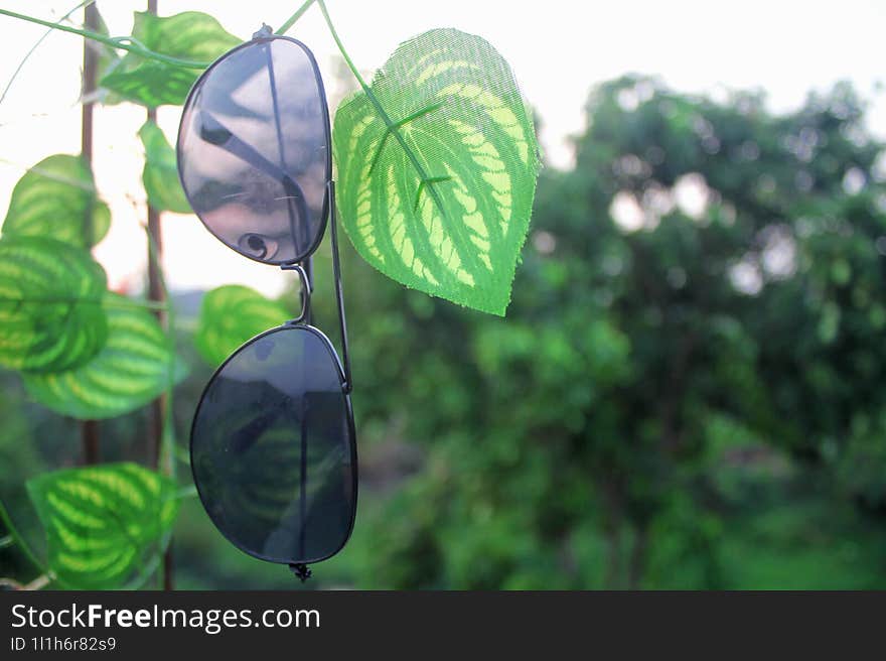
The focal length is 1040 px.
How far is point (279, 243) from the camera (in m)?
0.260
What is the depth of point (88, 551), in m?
0.365
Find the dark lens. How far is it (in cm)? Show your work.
Location: (277, 447)
Endpoints: (273, 331), (283, 562)
Size in pixels = sqrt((283 - 273)^2 + (562 - 331)^2) = 231 px
Actual size ≈ 6.2 cm
Depth = focal length * actual size / size in pixels = 1040 * 6.2 / 231 = 27.9 cm
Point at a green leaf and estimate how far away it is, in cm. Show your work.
Location: (440, 170)
Endpoints: (430, 31), (450, 299)
Size in pixels = sqrt((450 - 430)^2 + (299 - 31)^2) = 269 px
Actual size ≈ 6.8 cm
Depth = focal length * actual size / size in pixels = 1040 * 6.8 / 269 = 26.3 cm
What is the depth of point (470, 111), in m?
0.263
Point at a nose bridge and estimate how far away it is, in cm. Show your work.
Location: (303, 291)
Endpoints: (299, 264), (304, 320)
Size in pixels = sqrt((304 - 299)^2 + (320 - 264)^2) = 56 px
Actual size ≈ 1.4 cm
Depth = focal length * actual size / size in pixels = 1040 * 1.4 / 56 = 26.0 cm
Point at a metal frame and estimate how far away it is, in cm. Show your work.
Location: (297, 262)
Endpoints: (269, 28), (309, 572)
Size in pixels = sqrt((309 - 269)^2 + (572 - 28)^2) = 545 px
Actual size ≈ 13.8 cm
Depth = focal length * actual size / size in pixels = 1040 * 13.8 / 545 = 26.3 cm
